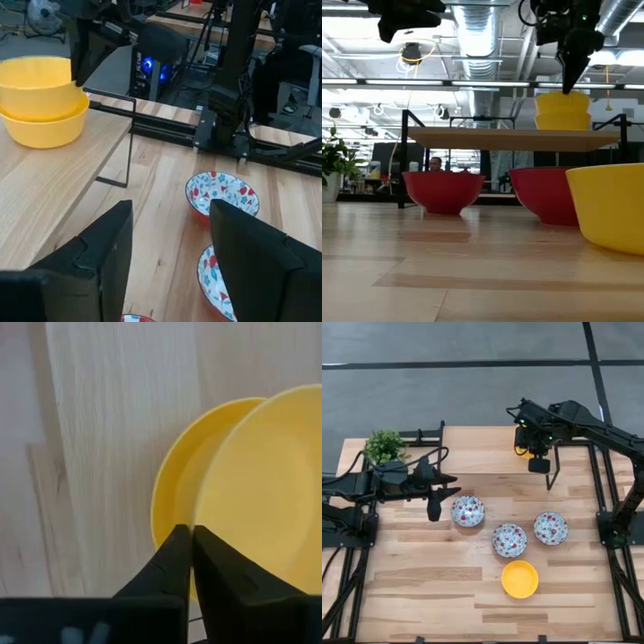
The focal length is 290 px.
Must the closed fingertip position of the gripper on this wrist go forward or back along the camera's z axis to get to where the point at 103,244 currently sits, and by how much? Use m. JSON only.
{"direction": "back", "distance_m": 0.041}

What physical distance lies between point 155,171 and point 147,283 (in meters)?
0.249

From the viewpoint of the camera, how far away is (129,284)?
39.2 cm

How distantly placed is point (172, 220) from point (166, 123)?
0.301 m

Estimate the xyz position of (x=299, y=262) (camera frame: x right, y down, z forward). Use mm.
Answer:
(29, 22, 63)

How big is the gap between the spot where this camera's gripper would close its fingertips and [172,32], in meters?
0.228

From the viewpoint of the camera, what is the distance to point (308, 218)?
0.541 m

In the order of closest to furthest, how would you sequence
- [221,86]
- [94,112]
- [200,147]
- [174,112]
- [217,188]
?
[94,112]
[217,188]
[221,86]
[200,147]
[174,112]

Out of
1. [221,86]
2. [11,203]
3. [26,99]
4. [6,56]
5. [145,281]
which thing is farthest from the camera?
[6,56]

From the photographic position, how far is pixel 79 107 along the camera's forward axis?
37.3 cm

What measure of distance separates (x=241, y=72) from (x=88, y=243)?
1.748 feet

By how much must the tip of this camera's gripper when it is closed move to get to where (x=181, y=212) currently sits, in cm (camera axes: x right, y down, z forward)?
(3.0, 7.1, 40.5)

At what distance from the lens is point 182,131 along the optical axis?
27.99 inches

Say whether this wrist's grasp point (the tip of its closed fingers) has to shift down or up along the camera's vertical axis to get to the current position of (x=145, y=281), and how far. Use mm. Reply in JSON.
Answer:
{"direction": "down", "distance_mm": 147}

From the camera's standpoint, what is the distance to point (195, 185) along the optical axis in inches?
20.11

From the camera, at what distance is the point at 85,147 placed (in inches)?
15.06

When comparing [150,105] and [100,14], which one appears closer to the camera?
[100,14]

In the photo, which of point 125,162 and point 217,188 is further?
point 125,162

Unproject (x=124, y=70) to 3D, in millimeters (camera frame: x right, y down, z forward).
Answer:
(-413, -1023, 3257)

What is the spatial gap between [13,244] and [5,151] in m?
0.149

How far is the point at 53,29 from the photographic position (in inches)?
147.40

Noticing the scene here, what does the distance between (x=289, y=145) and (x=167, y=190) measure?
365mm

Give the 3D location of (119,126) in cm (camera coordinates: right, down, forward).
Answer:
(-6.4, -5.2, 43.8)

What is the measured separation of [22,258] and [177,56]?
234mm

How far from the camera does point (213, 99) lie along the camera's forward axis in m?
0.602

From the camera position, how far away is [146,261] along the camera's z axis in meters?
0.424

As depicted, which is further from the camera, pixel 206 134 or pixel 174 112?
pixel 174 112
